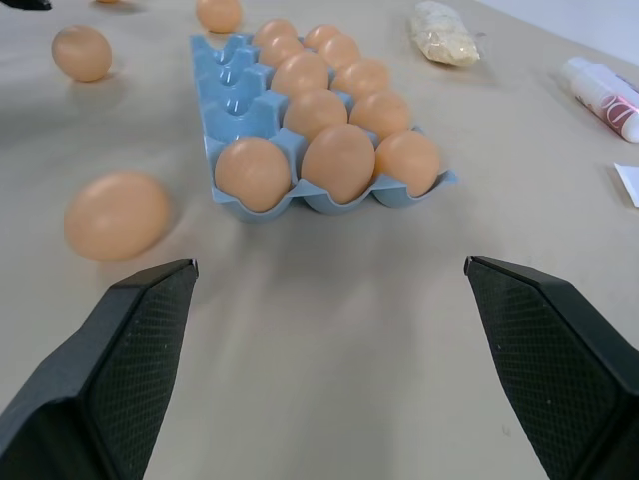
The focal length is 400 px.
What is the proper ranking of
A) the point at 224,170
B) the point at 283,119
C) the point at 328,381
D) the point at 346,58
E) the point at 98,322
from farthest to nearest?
the point at 346,58 > the point at 283,119 > the point at 224,170 > the point at 328,381 > the point at 98,322

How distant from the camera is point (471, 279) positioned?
103 mm

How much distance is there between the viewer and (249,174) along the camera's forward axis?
206 millimetres

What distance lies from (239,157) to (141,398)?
0.506ft

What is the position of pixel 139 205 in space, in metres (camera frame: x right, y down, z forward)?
(-0.086, -0.016, 0.192)

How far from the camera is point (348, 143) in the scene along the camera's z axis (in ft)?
0.73

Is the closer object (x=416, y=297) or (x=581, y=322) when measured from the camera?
(x=581, y=322)

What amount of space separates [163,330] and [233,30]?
46.3 centimetres

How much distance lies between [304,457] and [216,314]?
0.07 meters

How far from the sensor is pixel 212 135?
0.837ft

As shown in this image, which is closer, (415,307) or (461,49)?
(415,307)

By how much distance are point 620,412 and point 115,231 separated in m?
0.19

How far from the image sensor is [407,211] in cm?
25.3

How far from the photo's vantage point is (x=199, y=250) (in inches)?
8.37

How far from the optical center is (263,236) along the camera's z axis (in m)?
0.23

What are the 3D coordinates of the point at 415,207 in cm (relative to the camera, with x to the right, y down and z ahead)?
(6.6, -2.0, 25.6)

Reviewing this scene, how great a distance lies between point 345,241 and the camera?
22.7cm

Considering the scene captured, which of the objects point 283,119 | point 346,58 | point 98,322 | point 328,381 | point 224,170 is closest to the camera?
point 98,322

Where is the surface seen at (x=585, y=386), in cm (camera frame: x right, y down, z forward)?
(4.2, 2.3, 6.1)

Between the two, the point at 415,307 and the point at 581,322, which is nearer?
the point at 581,322

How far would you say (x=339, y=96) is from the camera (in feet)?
0.97

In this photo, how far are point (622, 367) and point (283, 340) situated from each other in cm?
13.4

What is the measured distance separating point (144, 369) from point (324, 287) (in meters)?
0.14
